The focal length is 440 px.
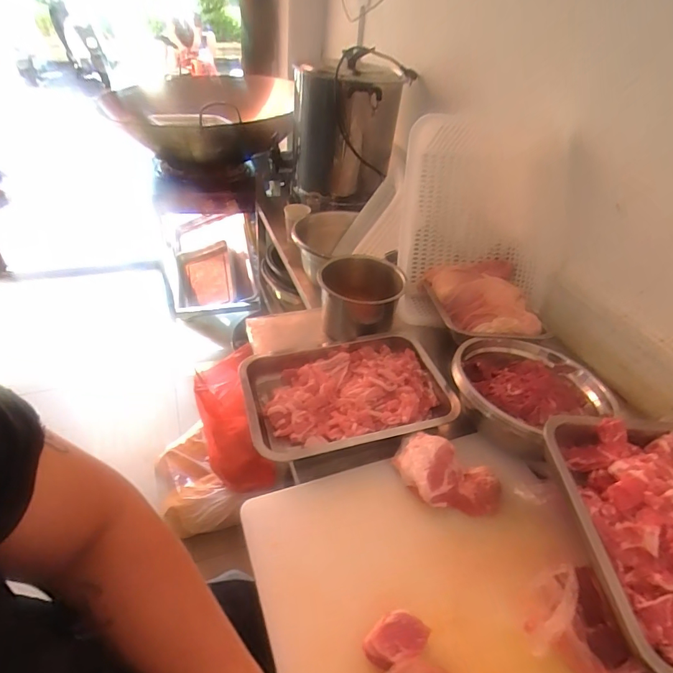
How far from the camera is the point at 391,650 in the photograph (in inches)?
16.26

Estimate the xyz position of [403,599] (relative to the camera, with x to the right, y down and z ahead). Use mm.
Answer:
(71, 280, 471)

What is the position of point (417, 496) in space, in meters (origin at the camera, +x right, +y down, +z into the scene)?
(0.103, 0.202, 0.560)

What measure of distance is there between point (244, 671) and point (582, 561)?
1.291ft

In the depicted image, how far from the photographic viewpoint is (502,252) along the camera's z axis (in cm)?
95.9

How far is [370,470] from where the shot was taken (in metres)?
0.588

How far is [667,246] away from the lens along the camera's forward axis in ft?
2.364

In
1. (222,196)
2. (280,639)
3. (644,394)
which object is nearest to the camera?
(280,639)

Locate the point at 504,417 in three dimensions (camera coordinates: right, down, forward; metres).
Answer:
(0.230, 0.110, 0.604)

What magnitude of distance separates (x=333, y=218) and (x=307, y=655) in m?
0.987

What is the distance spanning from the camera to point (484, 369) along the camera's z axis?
0.737 m

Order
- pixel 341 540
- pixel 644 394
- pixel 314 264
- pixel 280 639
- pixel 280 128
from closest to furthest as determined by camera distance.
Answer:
pixel 280 639, pixel 341 540, pixel 644 394, pixel 314 264, pixel 280 128

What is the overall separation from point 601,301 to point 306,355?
22.50 inches

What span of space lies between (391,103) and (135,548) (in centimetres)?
111.9

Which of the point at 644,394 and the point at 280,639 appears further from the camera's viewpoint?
the point at 644,394

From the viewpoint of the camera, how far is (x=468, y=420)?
0.671 m

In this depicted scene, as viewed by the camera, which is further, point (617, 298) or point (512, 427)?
point (617, 298)

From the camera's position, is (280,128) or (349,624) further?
(280,128)

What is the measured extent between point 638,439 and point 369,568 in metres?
0.385

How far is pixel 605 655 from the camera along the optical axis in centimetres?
43.9

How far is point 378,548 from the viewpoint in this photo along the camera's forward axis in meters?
0.503

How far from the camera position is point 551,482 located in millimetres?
586

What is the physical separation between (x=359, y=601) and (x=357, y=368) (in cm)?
35.1
